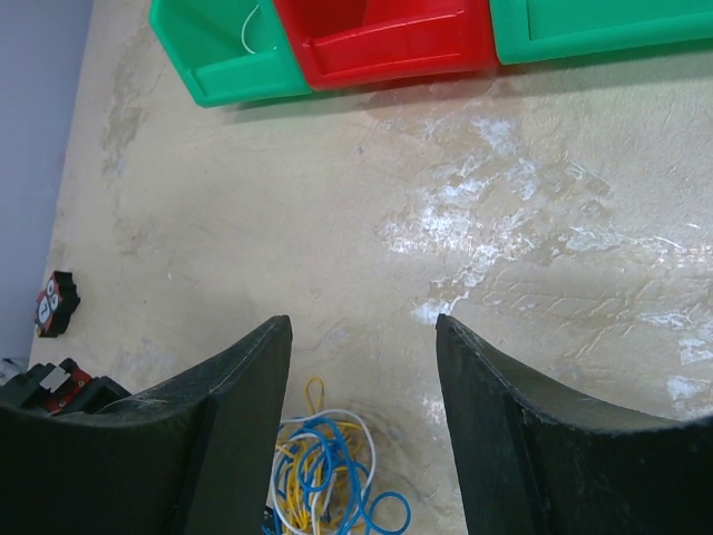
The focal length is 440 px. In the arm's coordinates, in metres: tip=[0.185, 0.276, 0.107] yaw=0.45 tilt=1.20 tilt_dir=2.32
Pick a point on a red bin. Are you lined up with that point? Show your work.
Red bin: pixel (348, 41)
Going straight down, the gripper lands at: (473, 341)
Offset right in the image ≈ -0.039 m
Offset up in the image ≈ 0.161 m
Image right, in the arm's axes = (cos(yaw), sin(yaw)) = (cos(0.45), sin(0.45)) = (0.900, 0.435)
Image up, in the arm's axes = (-sin(yaw), cos(yaw)) = (-0.435, 0.900)
Move = offset right × image right + offset up × image up = -0.039 × (0.900, 0.435) + 0.161 × (-0.435, 0.900) = (-0.105, 0.128) m
Target = tip + move = (0.185, 0.276) + (-0.105, 0.128) = (0.080, 0.404) m
Distance to move = √((-0.105)² + 0.128²) = 0.166 m
Lined up (within 0.02 m)? 0.166 ≥ 0.02, so no
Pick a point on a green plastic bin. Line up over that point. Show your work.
Green plastic bin: pixel (204, 36)
Going straight down, the gripper lands at: (473, 341)
Offset right in the image ≈ -0.174 m
Offset up in the image ≈ 0.232 m
Image right, in the arm's axes = (cos(yaw), sin(yaw)) = (cos(0.45), sin(0.45)) = (0.900, 0.435)
Image up, in the arm's axes = (-sin(yaw), cos(yaw)) = (-0.435, 0.900)
Move = offset right × image right + offset up × image up = -0.174 × (0.900, 0.435) + 0.232 × (-0.435, 0.900) = (-0.258, 0.133) m
Target = tip + move = (0.185, 0.276) + (-0.258, 0.133) = (-0.073, 0.409) m
Distance to move = √((-0.258)² + 0.133²) = 0.290 m
Lined up already (within 0.02 m)? 0.290 ≥ 0.02, so no
